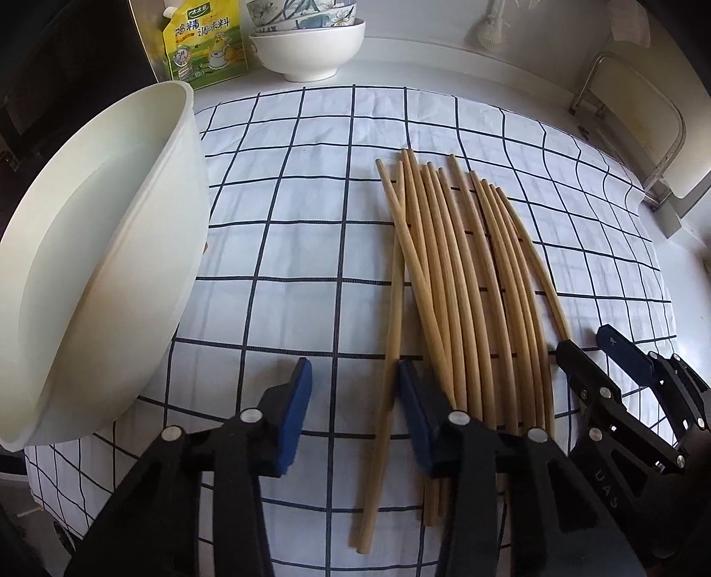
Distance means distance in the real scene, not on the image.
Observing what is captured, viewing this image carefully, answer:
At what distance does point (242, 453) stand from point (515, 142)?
29.4 centimetres

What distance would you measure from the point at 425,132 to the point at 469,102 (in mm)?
61

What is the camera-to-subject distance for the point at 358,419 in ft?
0.38

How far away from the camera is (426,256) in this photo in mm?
147

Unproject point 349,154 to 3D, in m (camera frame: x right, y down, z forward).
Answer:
(-0.004, -0.107, 0.183)

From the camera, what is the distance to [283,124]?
7.69 inches

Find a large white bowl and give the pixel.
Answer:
(89, 266)

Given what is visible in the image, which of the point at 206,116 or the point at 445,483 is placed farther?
the point at 206,116

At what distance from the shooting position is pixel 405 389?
0.10m

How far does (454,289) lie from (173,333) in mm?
154

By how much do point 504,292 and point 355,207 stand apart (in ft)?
0.34

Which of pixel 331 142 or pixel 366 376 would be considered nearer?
pixel 366 376

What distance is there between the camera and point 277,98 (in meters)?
0.20

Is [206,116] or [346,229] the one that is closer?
[346,229]

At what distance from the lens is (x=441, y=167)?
17.4 centimetres

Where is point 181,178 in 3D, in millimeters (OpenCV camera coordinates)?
(-77, -53, 94)

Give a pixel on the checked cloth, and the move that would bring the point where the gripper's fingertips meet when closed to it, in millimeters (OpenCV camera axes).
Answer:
(289, 249), offset (-37, -63, 20)

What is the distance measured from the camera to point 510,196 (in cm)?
17.4

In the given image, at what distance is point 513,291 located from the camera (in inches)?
5.47
